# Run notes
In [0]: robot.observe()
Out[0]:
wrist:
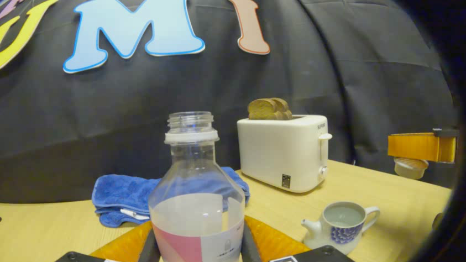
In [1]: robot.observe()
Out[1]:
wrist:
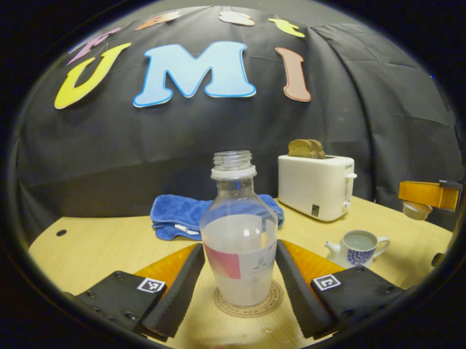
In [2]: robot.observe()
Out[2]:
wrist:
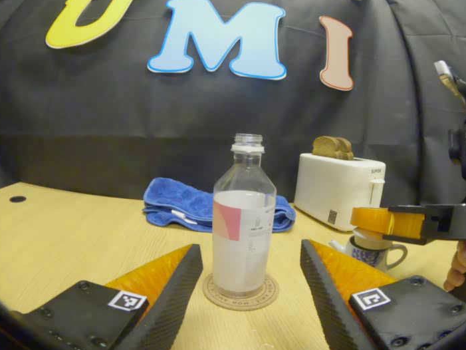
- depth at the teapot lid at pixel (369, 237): 7.7 in
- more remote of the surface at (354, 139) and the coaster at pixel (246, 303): The surface at (354, 139)
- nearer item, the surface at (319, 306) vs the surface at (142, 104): The surface at (319, 306)
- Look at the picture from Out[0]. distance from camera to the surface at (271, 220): 10.7 in
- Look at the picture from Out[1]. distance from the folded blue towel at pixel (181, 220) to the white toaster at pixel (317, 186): 13.2 in
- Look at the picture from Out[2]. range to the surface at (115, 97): 18.8 in
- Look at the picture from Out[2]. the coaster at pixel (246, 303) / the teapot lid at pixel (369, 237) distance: 6.6 in
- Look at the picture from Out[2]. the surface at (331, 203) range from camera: 17.0 in
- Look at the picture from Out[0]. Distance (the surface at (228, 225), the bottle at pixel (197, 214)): 0.8 in
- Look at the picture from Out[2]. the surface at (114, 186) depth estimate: 20.7 in
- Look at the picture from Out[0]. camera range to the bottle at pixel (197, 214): 3.3 in
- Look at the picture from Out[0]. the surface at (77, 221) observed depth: 8.3 in
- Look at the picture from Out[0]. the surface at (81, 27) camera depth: 10.6 in
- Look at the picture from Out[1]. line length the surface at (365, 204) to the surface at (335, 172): 10.1 in
